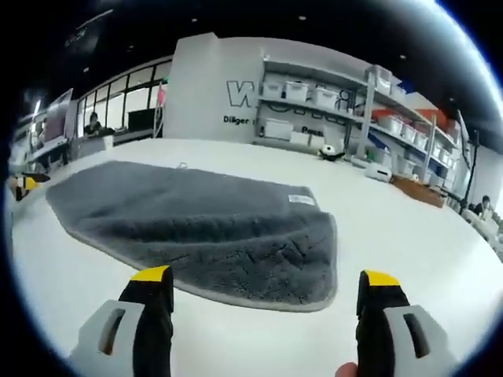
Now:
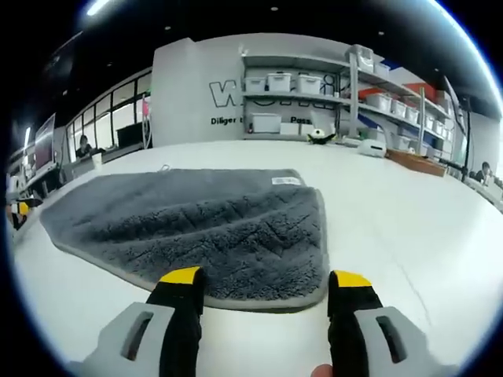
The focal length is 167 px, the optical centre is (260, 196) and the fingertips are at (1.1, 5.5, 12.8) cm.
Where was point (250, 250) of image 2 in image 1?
[278, 262]
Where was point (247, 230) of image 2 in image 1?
[276, 245]
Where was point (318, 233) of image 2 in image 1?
[331, 253]
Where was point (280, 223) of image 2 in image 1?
[303, 242]
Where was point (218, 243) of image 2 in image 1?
[251, 254]
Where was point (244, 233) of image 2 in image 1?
[273, 248]
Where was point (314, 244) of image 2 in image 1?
[328, 262]
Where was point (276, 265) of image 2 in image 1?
[297, 276]
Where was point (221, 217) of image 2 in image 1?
[251, 230]
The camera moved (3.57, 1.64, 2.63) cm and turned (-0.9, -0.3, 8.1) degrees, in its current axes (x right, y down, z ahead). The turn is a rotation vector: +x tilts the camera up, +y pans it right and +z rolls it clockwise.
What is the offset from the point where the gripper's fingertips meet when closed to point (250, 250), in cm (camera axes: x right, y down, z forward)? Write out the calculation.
Match in image 1: (278, 262)
Lens distortion: small
Without the rotation = (278, 262) rotated by (0.9, 0.3, -8.1) degrees = (288, 256)
Parallax in x = 288 − 250 = 38 px
Pixels from centre = 288 − 260 = 28 px
Depth = (focal length × move right − pixels from centre × move ahead) ÷ parallax = (167 × 3.57 − 28 × 2.63) ÷ 38 = (596.19 − 73.64) ÷ 38 = 522.55 ÷ 38 = 13.8 cm
Right of the camera ≈ -0.9 cm
Down from the camera ≈ 4.6 cm
Offset = (right, down, depth) − fingertips = (-0.9, 4.6, 13.8) − (1.1, 5.5, 12.8) = (-2.0, -0.9, 1.0) cm
If I closed now, would that point be between the fingertips? maybe
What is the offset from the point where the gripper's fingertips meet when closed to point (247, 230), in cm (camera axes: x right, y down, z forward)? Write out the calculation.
Match in image 1: (276, 245)
Lens distortion: small
Without the rotation = (276, 245) rotated by (0.9, 0.3, -8.1) degrees = (283, 239)
Parallax in x = 283 − 247 = 36 px
Pixels from centre = 283 − 260 = 23 px
Depth = (focal length × move right − pixels from centre × move ahead) ÷ parallax = (167 × 3.57 − 23 × 2.63) ÷ 36 = (596.19 − 60.49) ÷ 36 = 535.7 ÷ 36 = 14.9 cm
Right of the camera = (x − centre x) × depth ÷ focal length = (247 − 260) × 14.9 ÷ 167 = -1.2 cm
Down from the camera = (y − centre y) × depth ÷ focal length = (230 − 196) × 14.9 ÷ 167 = 3.0 cm
Offset = (right, down, depth) − fingertips = (-1.2, 3.0, 14.9) − (1.1, 5.5, 12.8) = (-2.3, -2.5, 2.1) cm
If I closed now, would that point be between the fingertips? no
